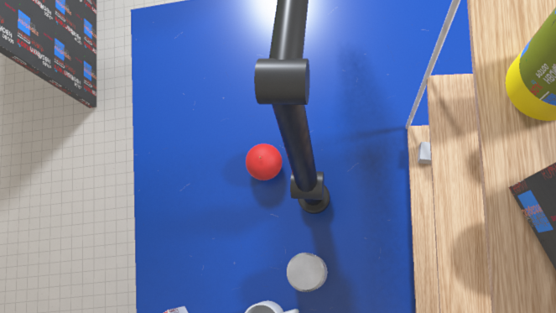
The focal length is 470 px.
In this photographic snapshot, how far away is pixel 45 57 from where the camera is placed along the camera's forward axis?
1.587 meters

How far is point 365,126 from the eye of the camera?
3.481 ft

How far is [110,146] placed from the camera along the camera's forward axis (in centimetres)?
183.9

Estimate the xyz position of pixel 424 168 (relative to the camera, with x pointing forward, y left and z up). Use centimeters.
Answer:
(100.8, -31.7, -2.5)

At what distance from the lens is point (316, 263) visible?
0.898 meters

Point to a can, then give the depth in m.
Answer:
(306,272), 0.897 m

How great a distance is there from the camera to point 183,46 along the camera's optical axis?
118.1cm

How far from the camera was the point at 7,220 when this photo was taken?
1.832m

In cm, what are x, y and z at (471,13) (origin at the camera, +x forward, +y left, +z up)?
(49.2, -20.3, 14.9)

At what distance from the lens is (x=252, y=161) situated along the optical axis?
3.305 ft

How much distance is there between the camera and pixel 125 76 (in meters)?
1.902
